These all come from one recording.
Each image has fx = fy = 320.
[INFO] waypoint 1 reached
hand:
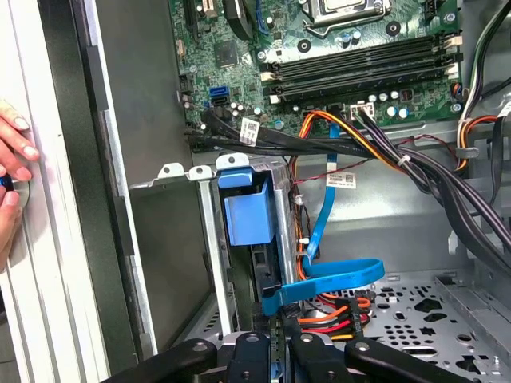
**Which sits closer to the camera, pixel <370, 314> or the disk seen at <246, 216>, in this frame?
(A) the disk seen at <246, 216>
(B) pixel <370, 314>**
A

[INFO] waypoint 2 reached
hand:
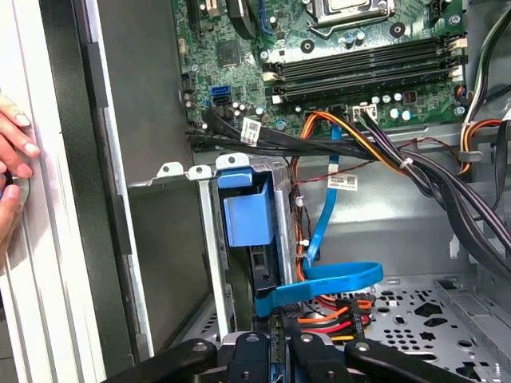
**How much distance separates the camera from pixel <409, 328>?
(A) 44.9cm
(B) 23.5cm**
B

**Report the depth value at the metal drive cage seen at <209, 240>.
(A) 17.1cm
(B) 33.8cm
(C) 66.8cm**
A

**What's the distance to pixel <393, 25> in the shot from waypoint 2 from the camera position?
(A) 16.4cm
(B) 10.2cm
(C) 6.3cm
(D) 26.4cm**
D

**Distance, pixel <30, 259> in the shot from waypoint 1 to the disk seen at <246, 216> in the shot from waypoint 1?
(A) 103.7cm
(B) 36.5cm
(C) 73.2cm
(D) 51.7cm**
B

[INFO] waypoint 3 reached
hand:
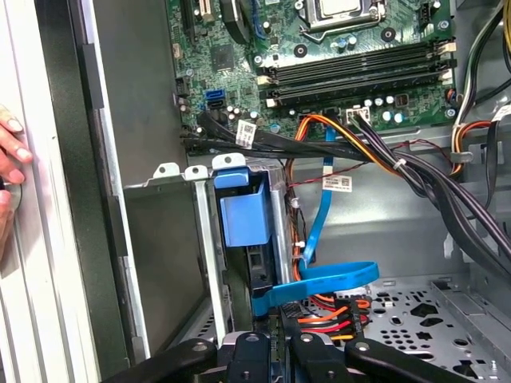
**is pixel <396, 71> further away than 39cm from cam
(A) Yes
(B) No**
B

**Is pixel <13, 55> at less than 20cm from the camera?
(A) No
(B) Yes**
A

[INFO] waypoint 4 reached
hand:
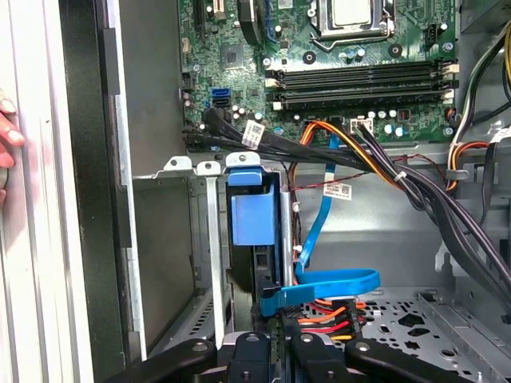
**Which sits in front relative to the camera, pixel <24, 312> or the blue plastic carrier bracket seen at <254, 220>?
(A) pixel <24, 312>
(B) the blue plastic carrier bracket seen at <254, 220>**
B

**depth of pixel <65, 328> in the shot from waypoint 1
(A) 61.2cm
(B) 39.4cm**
B

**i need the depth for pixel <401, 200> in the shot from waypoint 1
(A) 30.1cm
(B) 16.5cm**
A

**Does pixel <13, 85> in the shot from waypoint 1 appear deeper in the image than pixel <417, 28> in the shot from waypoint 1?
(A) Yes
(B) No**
A

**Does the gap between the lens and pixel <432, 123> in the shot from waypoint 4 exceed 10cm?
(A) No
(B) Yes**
B

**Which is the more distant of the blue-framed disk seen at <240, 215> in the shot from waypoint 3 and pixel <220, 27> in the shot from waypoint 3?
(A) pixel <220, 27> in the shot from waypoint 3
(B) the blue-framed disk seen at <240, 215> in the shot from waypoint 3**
A

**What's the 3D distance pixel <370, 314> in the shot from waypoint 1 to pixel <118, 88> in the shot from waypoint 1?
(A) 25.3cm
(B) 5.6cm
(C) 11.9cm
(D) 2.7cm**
A

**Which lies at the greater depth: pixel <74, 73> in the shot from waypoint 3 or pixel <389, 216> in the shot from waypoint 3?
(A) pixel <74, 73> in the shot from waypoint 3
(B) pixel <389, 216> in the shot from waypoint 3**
B

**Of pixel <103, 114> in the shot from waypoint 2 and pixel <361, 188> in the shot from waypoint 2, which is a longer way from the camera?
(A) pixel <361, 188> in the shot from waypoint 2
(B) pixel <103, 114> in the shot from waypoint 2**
A

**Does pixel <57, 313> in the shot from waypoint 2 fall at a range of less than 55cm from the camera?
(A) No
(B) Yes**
B

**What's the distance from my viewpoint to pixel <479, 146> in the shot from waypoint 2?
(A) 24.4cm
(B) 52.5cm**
A

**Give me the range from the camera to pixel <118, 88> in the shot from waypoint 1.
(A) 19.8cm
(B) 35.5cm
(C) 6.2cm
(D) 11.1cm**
A

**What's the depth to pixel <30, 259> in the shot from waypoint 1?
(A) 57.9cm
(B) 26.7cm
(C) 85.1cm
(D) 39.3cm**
D

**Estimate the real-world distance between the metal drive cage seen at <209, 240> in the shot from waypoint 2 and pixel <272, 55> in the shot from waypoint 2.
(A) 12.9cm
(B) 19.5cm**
B

